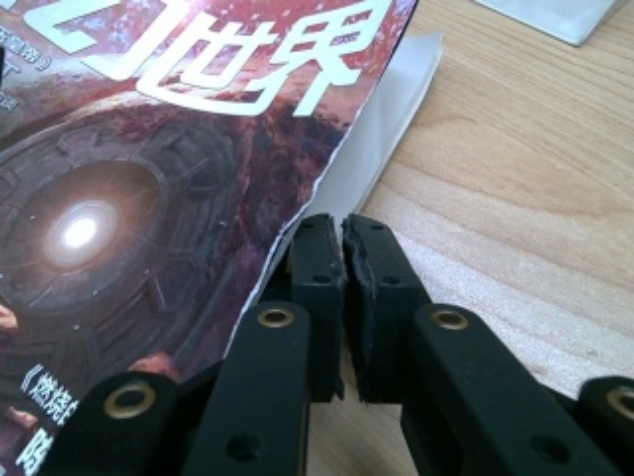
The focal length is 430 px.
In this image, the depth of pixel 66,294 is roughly 90 mm.
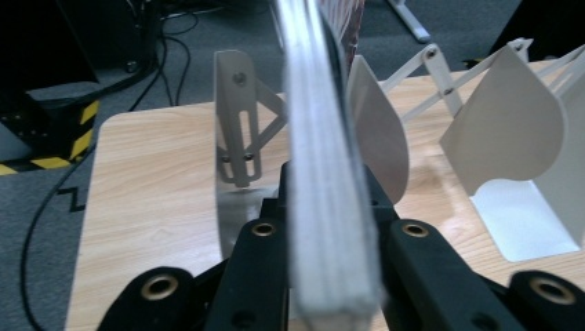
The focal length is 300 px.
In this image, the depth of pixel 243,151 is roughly 277 mm.
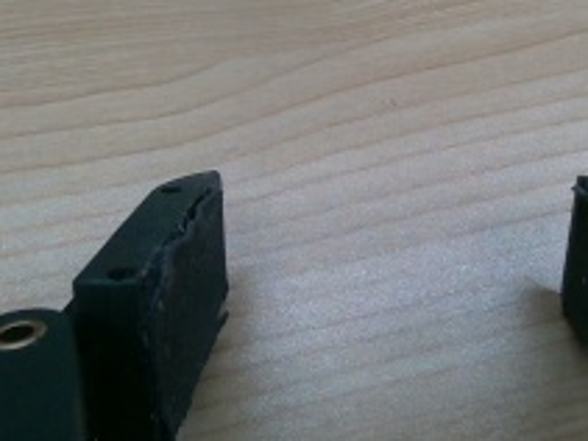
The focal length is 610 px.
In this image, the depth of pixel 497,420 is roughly 96 mm.
